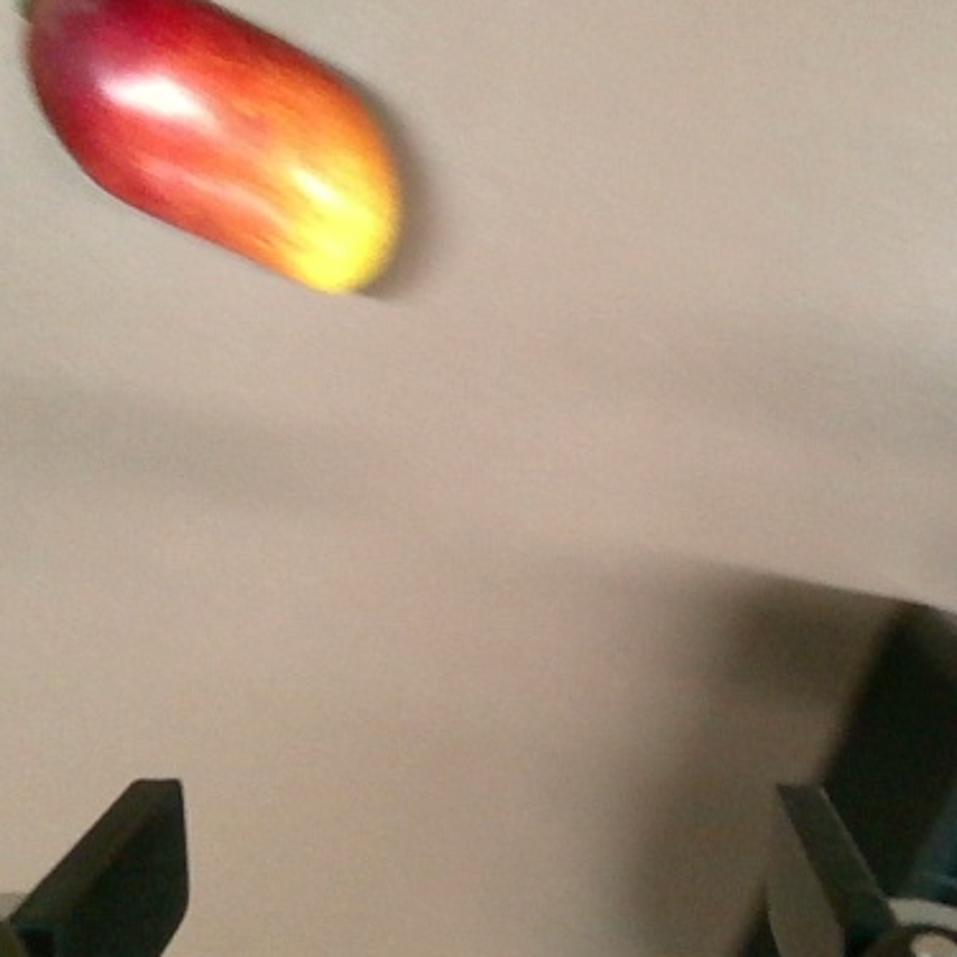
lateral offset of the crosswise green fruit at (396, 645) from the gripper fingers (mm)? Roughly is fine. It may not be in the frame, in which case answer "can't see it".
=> can't see it
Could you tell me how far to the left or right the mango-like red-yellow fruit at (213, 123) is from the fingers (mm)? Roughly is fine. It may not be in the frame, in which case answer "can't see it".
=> From here, 80 millimeters left.
